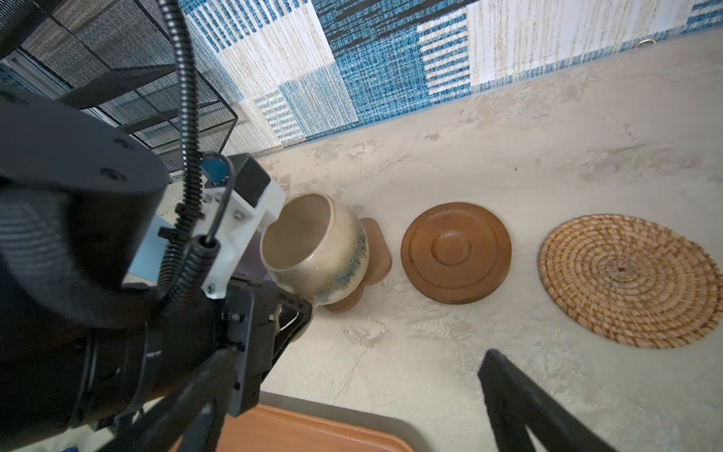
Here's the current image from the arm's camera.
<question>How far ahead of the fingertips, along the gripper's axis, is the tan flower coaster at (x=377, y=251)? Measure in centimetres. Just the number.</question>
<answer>19.8</answer>
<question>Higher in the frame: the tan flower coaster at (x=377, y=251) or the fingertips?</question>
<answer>the tan flower coaster at (x=377, y=251)</answer>
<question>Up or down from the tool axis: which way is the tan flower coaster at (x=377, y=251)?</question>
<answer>down</answer>
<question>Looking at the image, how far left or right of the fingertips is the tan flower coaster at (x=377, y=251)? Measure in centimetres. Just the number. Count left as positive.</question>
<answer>-2.8</answer>
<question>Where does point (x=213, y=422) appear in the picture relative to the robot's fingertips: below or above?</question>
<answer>below</answer>
